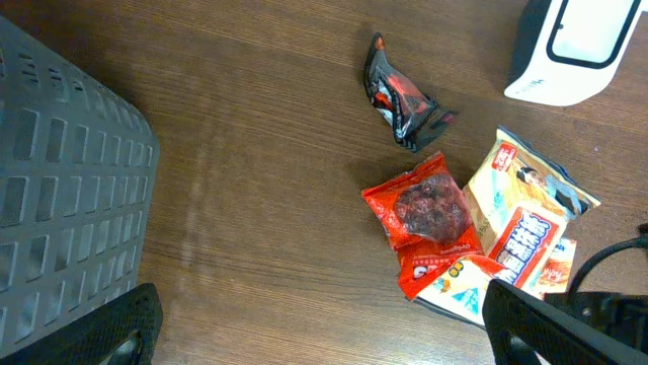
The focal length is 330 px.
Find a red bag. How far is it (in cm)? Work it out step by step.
Position in the image: (417, 203)
Edges: (399, 175), (445, 269)
Size in the image = √((445 - 399)² + (269 - 175)²) = 105 px
True size ≈ 11.2 cm
Depth = focal length × true size / size in the image = 330 × 11.2 / 105 = 35.2 cm
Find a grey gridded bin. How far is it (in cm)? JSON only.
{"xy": [79, 151], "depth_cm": 22.2}
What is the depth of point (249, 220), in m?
0.390
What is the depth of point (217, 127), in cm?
38.9
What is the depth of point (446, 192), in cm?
34.9
